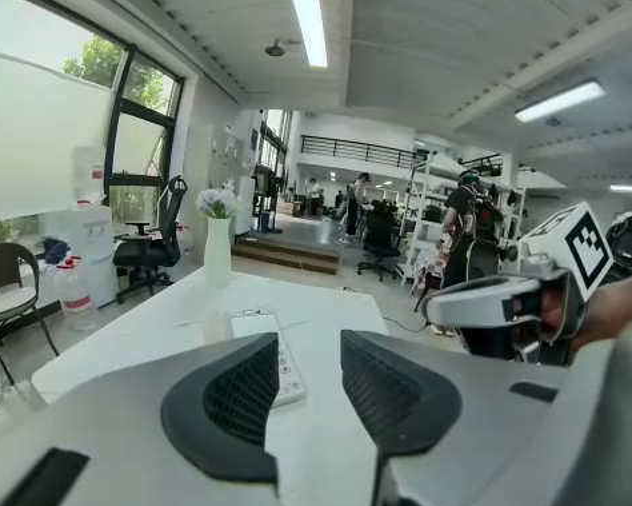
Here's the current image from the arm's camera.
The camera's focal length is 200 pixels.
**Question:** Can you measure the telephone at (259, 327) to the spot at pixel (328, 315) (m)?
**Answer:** roughly 0.254 m

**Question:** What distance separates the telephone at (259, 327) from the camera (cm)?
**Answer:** roughly 41.3 cm

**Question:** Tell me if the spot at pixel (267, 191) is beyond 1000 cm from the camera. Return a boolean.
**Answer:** false

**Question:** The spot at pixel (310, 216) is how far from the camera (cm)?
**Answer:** roughly 458.7 cm

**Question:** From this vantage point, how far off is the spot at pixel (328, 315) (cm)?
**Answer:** roughly 60.7 cm

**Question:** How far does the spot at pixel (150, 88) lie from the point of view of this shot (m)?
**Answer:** roughly 1.564 m

